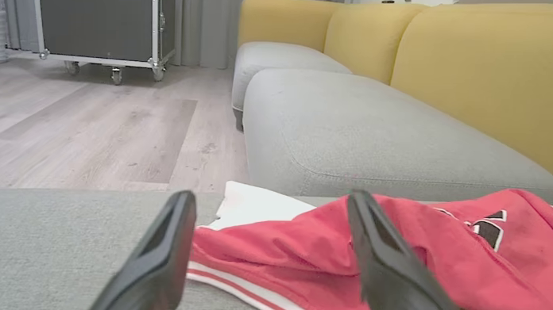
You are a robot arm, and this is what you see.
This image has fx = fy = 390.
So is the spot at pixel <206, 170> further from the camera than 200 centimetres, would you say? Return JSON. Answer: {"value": false}
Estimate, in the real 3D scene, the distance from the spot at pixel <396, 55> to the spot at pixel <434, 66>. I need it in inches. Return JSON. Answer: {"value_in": 13.5}
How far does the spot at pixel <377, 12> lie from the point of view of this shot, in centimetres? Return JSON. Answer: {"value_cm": 192.5}
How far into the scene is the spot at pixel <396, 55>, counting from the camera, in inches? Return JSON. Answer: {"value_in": 66.6}
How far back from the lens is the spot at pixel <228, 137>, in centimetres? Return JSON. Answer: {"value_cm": 178.9}
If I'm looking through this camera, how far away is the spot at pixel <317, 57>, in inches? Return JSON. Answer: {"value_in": 86.7}
